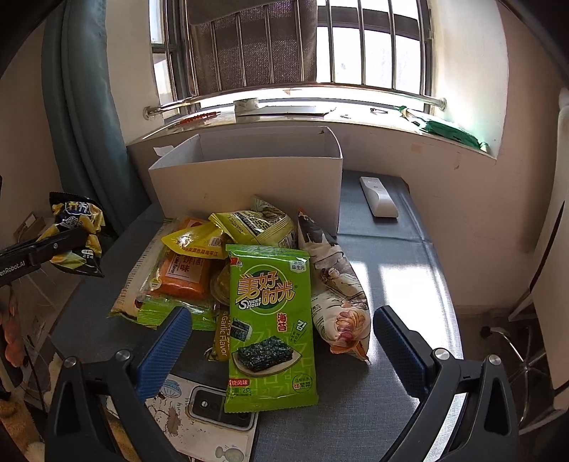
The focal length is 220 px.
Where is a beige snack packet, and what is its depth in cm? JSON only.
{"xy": [340, 310], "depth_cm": 16.0}
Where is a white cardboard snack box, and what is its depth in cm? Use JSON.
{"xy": [291, 167], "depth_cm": 25.2}
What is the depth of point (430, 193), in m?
0.471
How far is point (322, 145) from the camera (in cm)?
40.4
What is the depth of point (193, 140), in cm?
41.0
